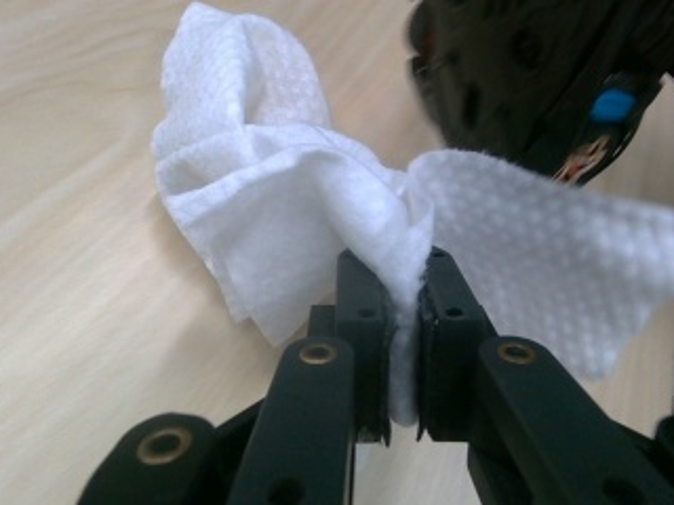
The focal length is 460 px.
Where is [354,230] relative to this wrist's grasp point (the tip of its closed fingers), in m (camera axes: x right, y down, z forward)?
(-0.009, -0.012, -0.026)

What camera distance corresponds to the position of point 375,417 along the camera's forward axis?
0.261ft

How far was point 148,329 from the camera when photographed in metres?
0.126

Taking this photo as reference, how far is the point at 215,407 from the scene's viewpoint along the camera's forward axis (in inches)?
4.87

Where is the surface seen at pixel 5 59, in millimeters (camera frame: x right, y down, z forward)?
(-103, -60, 143)

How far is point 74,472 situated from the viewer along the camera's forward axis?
107 mm

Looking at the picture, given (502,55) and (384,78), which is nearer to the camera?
(502,55)

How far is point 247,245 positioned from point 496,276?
0.173 feet

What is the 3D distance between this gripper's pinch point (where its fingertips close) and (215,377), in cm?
5.5

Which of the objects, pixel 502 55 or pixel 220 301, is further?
pixel 220 301

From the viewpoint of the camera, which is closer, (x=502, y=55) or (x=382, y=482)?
(x=502, y=55)

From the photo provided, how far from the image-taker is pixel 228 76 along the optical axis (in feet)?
0.336

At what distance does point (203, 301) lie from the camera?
0.441 feet

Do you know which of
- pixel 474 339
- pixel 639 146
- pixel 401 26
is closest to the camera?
pixel 474 339

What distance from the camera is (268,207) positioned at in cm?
9.4

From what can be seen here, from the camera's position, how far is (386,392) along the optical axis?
7.9 cm

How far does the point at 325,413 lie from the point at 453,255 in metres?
0.053

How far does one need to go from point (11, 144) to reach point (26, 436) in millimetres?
82

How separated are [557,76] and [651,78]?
0.063 feet

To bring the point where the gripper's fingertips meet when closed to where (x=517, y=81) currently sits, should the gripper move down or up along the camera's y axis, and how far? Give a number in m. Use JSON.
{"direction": "up", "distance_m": 0.046}

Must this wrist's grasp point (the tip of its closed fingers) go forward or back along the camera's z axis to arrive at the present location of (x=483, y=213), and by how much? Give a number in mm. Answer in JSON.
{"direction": "back", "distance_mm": 23}

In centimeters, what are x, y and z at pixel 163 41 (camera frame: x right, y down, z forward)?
(-6.4, -7.8, 17.0)

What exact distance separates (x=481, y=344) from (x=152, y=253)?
0.330 feet

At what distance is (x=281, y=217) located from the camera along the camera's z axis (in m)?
0.095

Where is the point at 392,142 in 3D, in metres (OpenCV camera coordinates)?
(0.024, -0.047, 0.192)

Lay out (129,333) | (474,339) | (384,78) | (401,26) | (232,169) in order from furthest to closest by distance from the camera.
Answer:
1. (401,26)
2. (384,78)
3. (129,333)
4. (232,169)
5. (474,339)

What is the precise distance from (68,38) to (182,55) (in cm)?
6.8
